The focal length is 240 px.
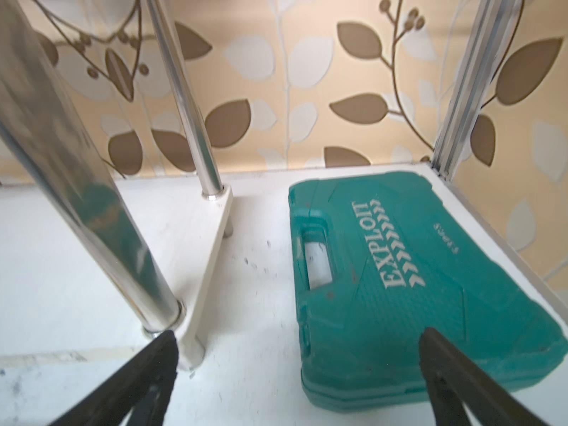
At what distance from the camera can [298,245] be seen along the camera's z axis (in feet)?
0.857

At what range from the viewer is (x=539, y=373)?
154 millimetres

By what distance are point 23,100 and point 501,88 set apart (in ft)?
1.710

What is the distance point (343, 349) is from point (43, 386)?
0.271m

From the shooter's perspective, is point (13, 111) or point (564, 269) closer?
point (13, 111)

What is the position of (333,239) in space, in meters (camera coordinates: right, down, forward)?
(0.051, 0.025, 0.242)

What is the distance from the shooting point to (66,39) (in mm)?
373

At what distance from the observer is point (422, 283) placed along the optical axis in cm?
19.4

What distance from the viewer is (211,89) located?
1.388ft

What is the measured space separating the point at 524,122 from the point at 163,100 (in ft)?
1.836

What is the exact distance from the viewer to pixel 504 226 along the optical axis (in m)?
0.348

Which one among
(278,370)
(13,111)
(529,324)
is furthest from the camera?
(278,370)

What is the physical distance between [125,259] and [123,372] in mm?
81

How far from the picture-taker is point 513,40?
0.329m

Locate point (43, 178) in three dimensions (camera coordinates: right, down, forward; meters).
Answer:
(-0.102, -0.014, 0.105)

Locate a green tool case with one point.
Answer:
(407, 276)

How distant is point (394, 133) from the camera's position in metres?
0.452

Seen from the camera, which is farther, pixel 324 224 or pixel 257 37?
pixel 257 37
